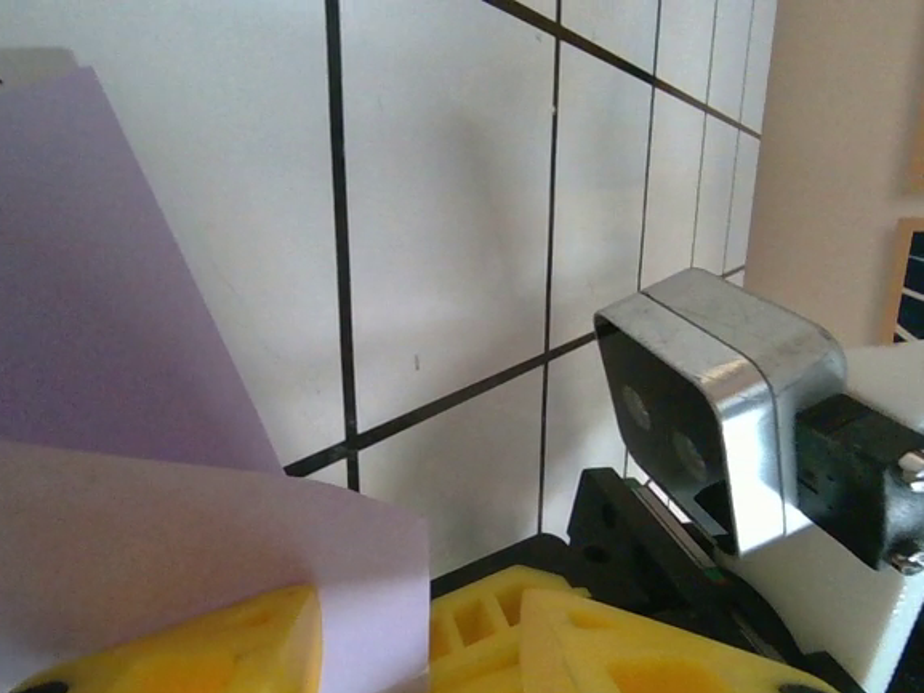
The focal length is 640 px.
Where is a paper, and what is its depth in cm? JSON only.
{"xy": [56, 327], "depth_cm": 8.3}
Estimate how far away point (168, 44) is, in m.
0.09
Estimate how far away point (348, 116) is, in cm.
12.2
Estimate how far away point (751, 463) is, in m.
0.10
